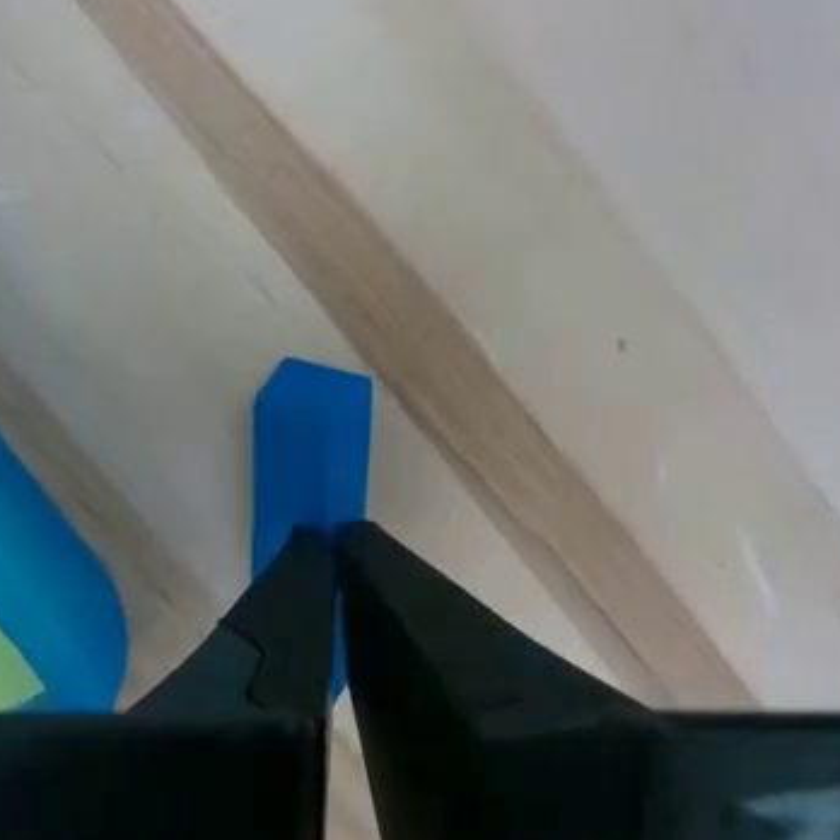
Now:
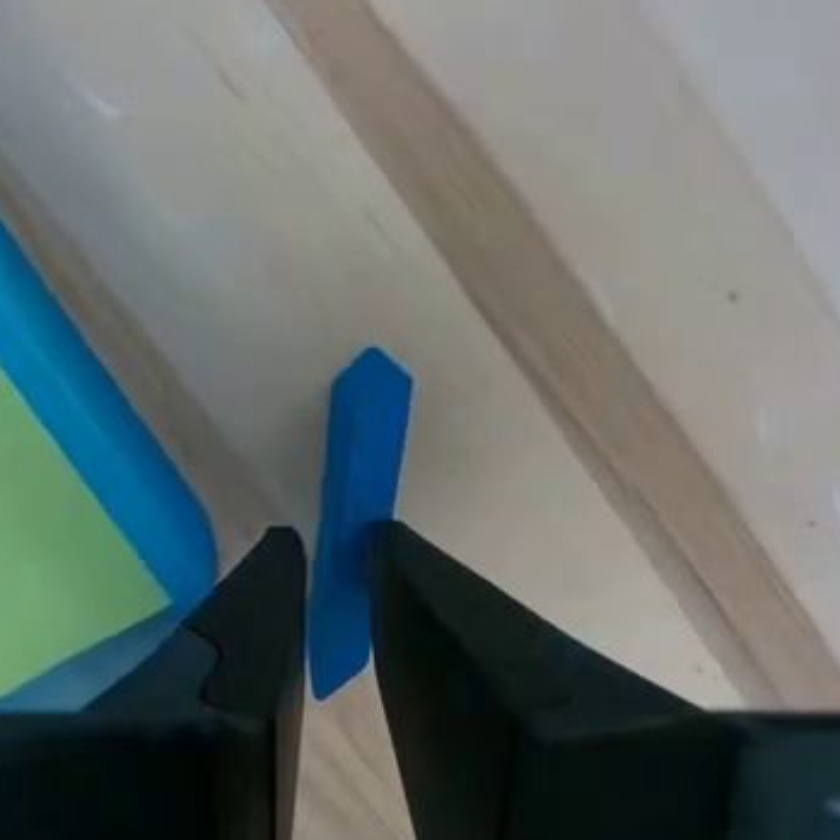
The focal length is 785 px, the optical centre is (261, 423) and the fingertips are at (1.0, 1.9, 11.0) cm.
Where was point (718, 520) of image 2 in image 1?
[624, 563]
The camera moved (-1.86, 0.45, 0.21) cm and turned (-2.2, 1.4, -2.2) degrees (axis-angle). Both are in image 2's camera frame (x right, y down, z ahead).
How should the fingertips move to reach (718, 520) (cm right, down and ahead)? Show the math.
Match in image 1: (624, 563)
Lens distortion: small
With the camera's turn undone = (624, 563) rotated by (2.2, -1.4, 2.2) degrees = (594, 544)
Shift in x = 594 − 718 = -124 px
Pixels from centre = 594 − 261 = 333 px
Depth = (focal length × move right − pixels from centre × move ahead) / shift = (785 × (-1.86) − 333 × 0.21) / (-124) = (-1460.1 − 69.93) / (-124) = -1530.03 / (-124) = 12.3 cm
Right of the camera = (x − centre x) × depth / focal length = (718 − 261) × 12.3 / 785 = 7.2 cm
Down from the camera = (y − centre y) × depth / focal length = (520 − 423) × 12.3 / 785 = 1.5 cm
From the fingertips = (right, down, depth) − fingertips = (7.2, 1.5, 12.3) − (1.0, 1.9, 11.0) = (6.2, -0.4, 1.3) cm
Between the fingers? no
